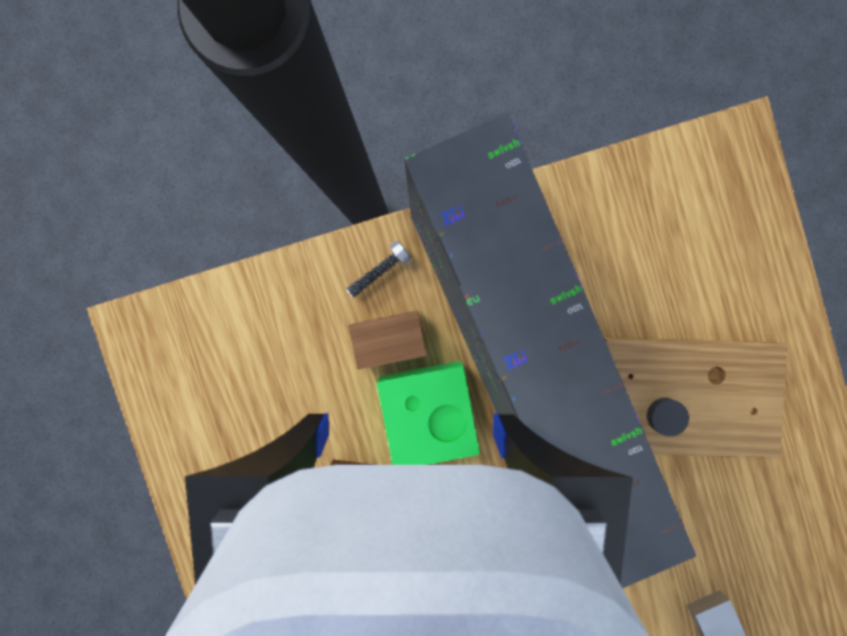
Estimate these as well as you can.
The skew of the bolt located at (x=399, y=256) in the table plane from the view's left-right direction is 38 deg.
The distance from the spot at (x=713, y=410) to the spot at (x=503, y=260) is 24.3 cm.
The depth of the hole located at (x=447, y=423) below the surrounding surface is 0.6 cm.
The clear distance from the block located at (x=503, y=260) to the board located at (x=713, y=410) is 1.0 cm.
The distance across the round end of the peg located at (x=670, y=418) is 2.6 cm.
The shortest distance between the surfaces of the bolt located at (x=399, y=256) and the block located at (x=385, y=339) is 1.8 cm.
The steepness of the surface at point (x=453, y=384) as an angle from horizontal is 0 deg.
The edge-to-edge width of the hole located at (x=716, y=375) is 1.3 cm.
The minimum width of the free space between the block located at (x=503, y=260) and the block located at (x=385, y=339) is 2.3 cm.
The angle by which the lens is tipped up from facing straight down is 3 deg.
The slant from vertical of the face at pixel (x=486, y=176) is 90 deg.
